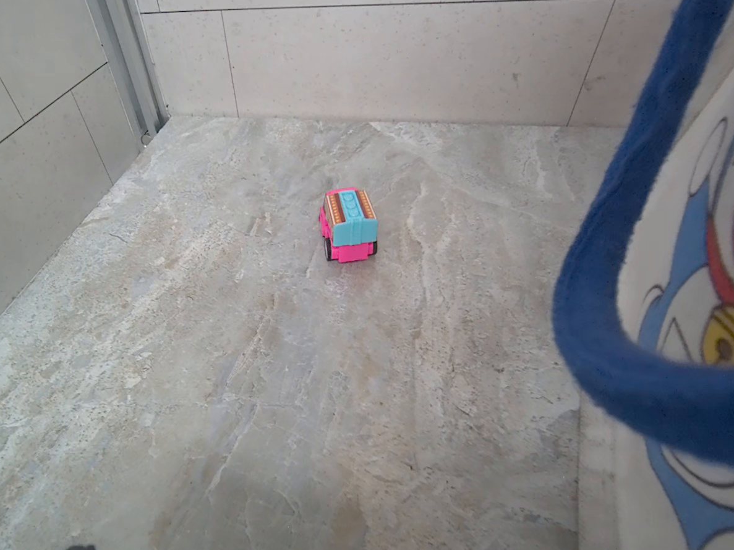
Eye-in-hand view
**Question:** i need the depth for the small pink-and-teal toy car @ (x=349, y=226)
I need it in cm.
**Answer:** 23.1 centimetres.

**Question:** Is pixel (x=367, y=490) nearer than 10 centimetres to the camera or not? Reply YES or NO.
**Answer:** NO

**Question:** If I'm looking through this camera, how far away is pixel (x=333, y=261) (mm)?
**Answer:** Somewhere near 256 millimetres.

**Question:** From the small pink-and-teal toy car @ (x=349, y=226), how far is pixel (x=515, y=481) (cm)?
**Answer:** Roughly 13.7 centimetres.

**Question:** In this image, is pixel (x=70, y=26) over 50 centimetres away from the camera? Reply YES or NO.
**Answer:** NO

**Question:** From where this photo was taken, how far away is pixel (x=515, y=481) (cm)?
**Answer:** That's 17.0 centimetres.

